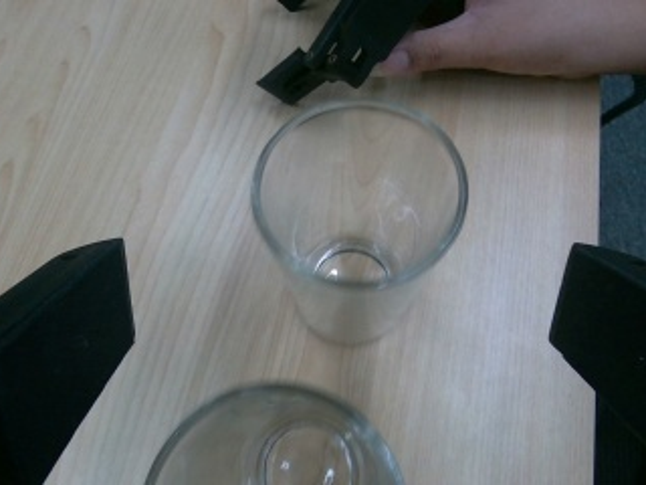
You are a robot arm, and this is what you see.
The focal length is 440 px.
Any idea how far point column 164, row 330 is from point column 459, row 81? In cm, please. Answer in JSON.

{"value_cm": 22.8}

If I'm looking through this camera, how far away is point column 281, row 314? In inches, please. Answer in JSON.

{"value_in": 9.0}

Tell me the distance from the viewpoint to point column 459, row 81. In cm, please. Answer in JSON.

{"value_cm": 27.7}

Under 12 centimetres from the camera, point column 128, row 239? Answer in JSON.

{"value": false}

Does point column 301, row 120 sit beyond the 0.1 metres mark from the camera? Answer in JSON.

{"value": true}

